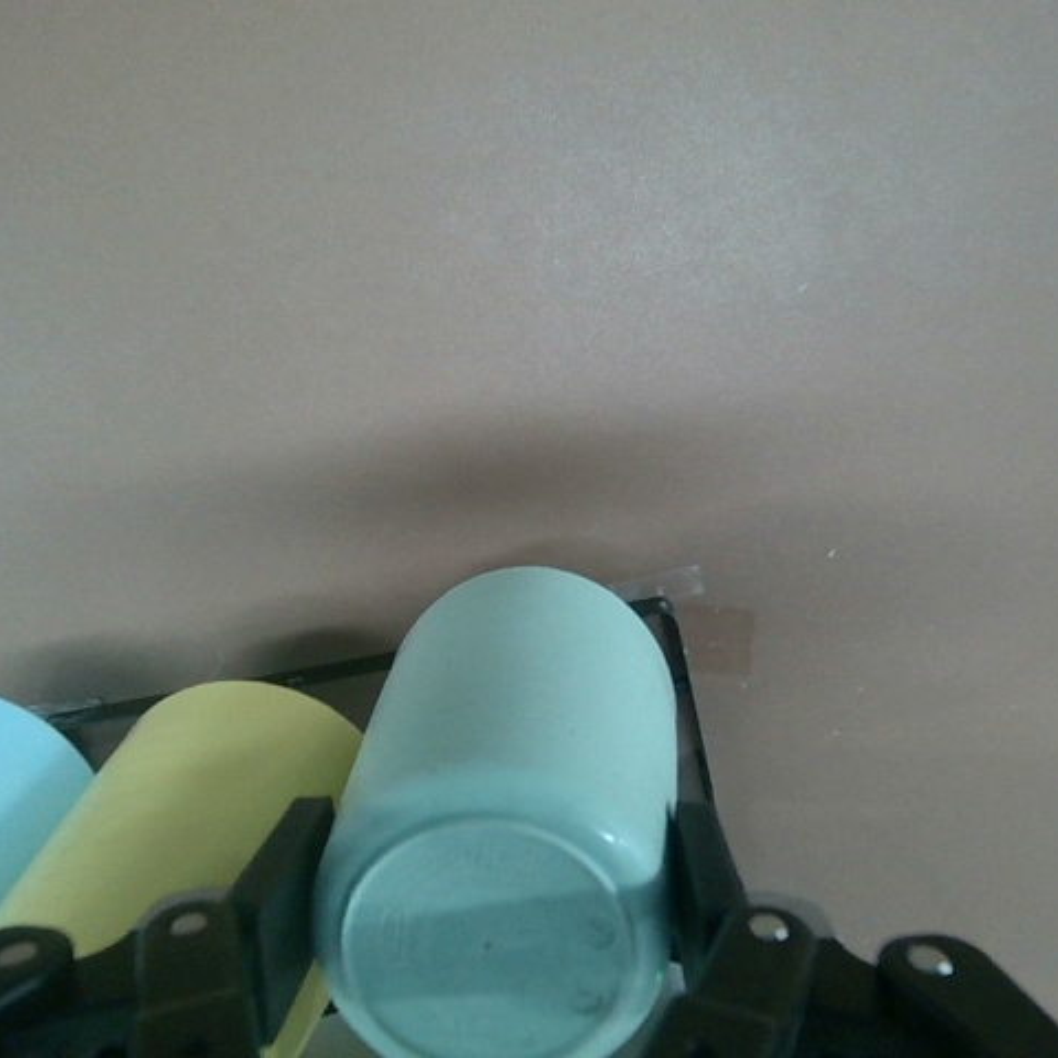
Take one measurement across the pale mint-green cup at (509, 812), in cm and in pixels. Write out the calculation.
Real size ≈ 5.4 cm
Endpoints: (338, 812), (671, 812)
Size in the image = 671 - 338 = 333 px
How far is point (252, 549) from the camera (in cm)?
27.7
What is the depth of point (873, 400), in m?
0.263
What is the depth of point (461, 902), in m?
0.127
